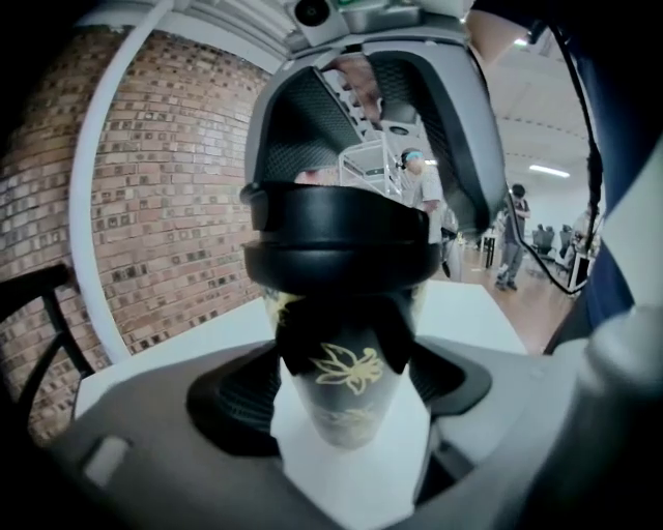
What distance is the spot at x=253, y=189 from the camera at?
1) 0.62 m
2) 0.08 m
3) 0.32 m
4) 0.16 m
2
How far is the spot at x=244, y=233 from me, looking through this camera?
1) 0.45 m
2) 0.93 m
2
The spot at x=210, y=282 is less than 0.5 m from camera, true?
1) No
2) Yes
1
